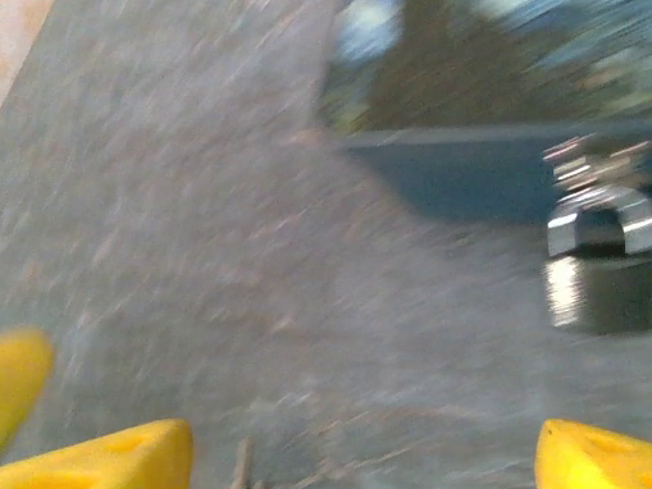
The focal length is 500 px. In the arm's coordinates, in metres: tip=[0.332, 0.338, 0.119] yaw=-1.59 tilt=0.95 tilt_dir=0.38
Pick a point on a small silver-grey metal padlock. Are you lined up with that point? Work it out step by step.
Small silver-grey metal padlock: at (602, 278)
Where the gripper would land if it went straight down: (501, 451)
Offset right in the image: about 0.043 m
Offset up in the image: about 0.049 m
Image right, in the arm's axes = (cos(yaw), sin(yaw)) = (cos(-1.59), sin(-1.59)) = (-0.019, -1.000)
Image up, in the arm's axes = (-sin(yaw), cos(yaw)) = (1.000, -0.019)
Move = offset right * image right + offset up * image up = 0.043 * (-0.019, -1.000) + 0.049 * (1.000, -0.019) = (0.048, -0.044) m
New position = tip + move = (0.332, 0.338) + (0.048, -0.044) = (0.380, 0.294) m
Length of the move = sqrt(0.048^2 + (-0.044)^2) = 0.065 m
Lined up (within 0.02 m)? 0.065 >= 0.02, so no
